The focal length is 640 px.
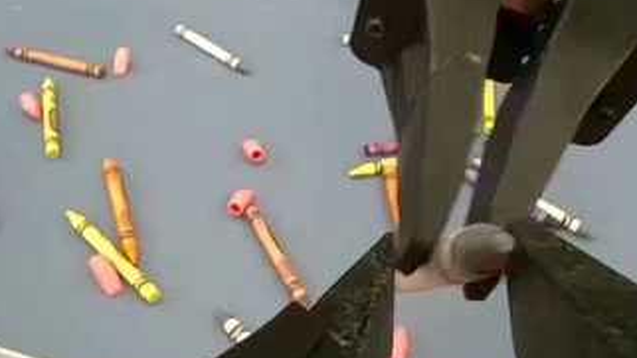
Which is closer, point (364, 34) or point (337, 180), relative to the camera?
point (364, 34)

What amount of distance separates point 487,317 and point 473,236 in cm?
30.1

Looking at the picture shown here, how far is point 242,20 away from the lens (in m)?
0.599

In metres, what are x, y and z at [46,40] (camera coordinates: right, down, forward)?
(-0.233, -0.120, 0.567)

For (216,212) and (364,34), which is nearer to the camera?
(364,34)

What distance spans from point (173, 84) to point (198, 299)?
20.9 centimetres

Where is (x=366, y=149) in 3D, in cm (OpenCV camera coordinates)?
(3.7, -2.3, 47.8)

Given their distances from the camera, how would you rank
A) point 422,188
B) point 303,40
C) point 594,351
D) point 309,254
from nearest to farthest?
point 594,351 < point 422,188 < point 309,254 < point 303,40

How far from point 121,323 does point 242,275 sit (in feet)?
0.238

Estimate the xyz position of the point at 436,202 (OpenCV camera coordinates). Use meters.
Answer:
(0.021, 0.004, 0.115)

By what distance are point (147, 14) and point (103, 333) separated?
332 mm

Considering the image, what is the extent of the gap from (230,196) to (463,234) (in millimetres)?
353

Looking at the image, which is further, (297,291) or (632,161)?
(632,161)

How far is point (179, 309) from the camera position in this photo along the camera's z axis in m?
0.384

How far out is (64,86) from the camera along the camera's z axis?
1.722ft

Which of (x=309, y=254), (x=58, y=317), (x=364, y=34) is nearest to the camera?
(x=364, y=34)

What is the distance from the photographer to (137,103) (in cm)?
51.2

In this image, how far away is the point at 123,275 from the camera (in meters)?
0.393

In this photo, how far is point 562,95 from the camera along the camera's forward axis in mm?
125

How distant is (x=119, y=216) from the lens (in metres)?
0.423

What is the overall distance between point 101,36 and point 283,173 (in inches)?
9.10

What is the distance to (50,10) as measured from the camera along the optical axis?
59.9cm

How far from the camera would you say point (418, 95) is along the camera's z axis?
0.417 feet
